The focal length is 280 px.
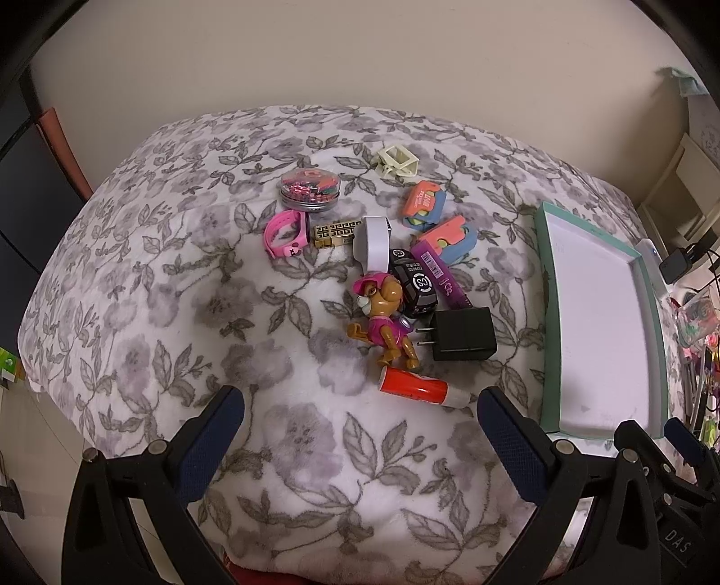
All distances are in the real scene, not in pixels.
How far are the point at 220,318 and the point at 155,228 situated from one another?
20.7cm

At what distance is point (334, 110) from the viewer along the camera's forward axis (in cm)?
44.5

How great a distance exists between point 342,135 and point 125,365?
457mm

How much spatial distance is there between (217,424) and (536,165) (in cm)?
57.8

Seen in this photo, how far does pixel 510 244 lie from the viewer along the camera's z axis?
0.29m

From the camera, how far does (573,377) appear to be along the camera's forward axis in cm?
21.7

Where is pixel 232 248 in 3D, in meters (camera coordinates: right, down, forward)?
(-0.143, -0.069, 0.286)

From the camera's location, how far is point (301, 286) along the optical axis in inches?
10.39

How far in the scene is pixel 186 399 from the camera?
0.21 m

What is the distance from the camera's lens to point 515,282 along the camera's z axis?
0.27 m

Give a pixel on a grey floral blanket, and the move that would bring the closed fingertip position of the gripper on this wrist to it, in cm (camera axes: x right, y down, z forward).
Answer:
[189,315], offset (-17.5, -2.8, 11.8)

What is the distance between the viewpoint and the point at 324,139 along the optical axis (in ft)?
1.28

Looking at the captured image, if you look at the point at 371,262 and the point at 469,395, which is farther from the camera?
the point at 371,262

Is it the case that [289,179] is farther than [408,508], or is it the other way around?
[289,179]

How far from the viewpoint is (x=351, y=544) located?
159 millimetres

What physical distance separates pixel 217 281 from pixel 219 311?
38 millimetres

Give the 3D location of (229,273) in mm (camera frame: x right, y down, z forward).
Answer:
(-138, -38, 271)

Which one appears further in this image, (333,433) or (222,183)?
(222,183)
